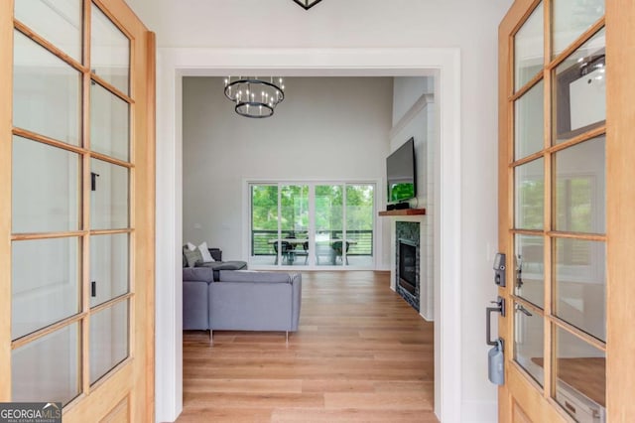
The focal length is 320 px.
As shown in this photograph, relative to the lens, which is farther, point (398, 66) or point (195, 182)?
point (195, 182)

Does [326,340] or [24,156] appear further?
[326,340]

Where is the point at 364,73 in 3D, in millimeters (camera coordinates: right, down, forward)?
(316, -921, 2111)

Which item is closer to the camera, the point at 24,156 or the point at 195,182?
the point at 24,156

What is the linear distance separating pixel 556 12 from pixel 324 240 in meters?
7.31

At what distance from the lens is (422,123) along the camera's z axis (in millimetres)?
5059

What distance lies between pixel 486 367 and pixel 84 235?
7.55 feet

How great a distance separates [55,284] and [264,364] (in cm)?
226

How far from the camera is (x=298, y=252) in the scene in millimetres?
8297

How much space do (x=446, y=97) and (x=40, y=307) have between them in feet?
7.39

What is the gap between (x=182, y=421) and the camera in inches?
83.5

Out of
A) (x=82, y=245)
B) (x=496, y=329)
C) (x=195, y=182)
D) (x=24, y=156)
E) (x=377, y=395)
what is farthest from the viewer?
(x=195, y=182)

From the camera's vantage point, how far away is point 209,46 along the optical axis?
202 centimetres

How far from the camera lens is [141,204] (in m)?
1.56

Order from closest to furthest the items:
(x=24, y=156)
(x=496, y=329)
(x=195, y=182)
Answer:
(x=24, y=156), (x=496, y=329), (x=195, y=182)

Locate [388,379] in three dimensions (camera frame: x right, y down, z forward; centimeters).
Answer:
(61, 144, 270)

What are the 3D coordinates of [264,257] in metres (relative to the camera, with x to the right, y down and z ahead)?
(-1.39, 1.21, 8.25)

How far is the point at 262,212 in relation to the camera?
828 cm

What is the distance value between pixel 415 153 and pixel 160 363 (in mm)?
4681

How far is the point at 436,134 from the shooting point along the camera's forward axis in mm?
2104

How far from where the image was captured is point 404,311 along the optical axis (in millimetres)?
4719

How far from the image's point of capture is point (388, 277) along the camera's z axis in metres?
7.25

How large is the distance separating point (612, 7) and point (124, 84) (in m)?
1.82
